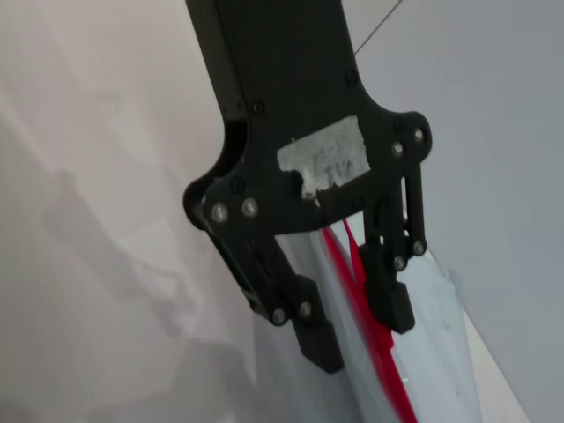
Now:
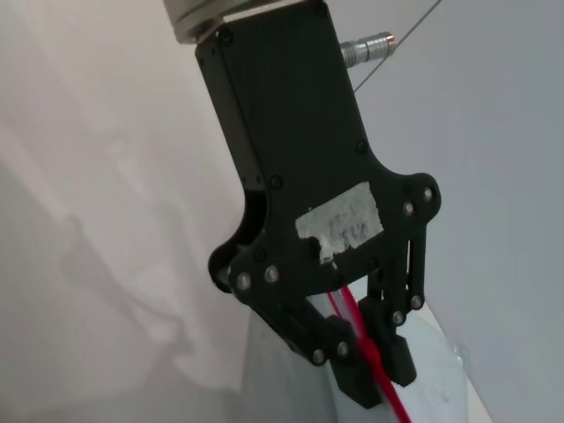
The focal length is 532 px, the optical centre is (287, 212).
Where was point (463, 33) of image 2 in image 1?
out of view
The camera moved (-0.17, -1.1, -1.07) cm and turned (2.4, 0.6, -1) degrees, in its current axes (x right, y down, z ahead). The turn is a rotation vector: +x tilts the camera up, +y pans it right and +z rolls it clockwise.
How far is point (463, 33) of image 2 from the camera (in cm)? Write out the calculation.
Same point in image 1: out of view, so can't triangulate
Depth ≈ 47.7 cm
